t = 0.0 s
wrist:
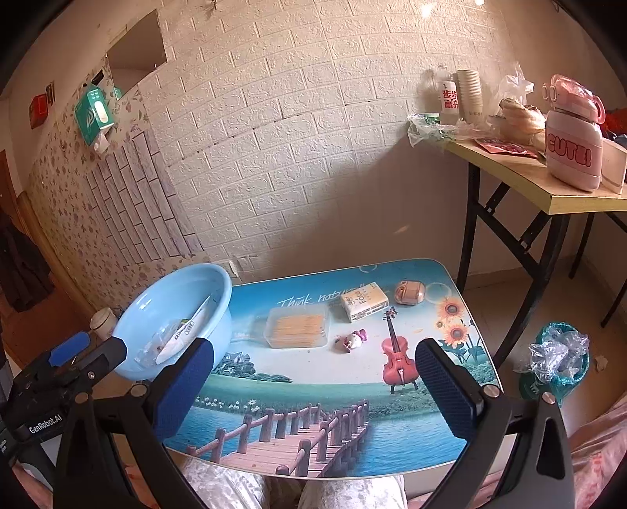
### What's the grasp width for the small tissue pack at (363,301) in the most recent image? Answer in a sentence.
A gripper closing on the small tissue pack at (363,301) in the most recent image needs an opening of about 0.065 m.

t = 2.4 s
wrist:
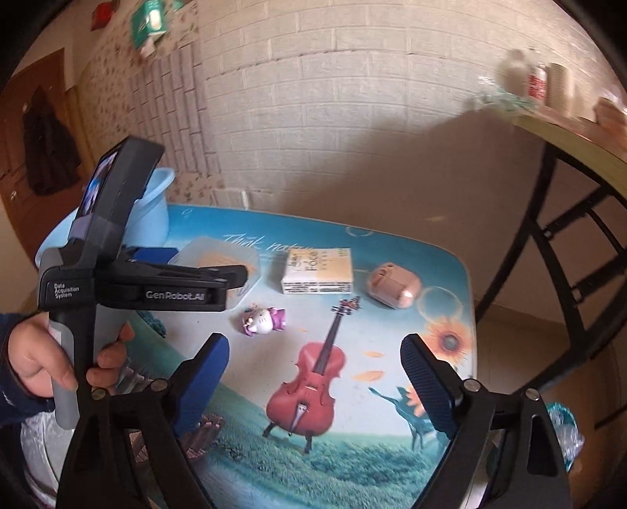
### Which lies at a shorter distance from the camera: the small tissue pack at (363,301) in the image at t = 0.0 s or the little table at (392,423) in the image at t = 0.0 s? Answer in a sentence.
Of the small tissue pack at (363,301) in the image at t = 0.0 s and the little table at (392,423) in the image at t = 0.0 s, the camera is closer to the little table.

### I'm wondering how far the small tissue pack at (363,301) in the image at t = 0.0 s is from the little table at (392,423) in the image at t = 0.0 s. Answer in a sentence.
As the crow flies, the little table at (392,423) in the image at t = 0.0 s to the small tissue pack at (363,301) in the image at t = 0.0 s is 0.182 m.

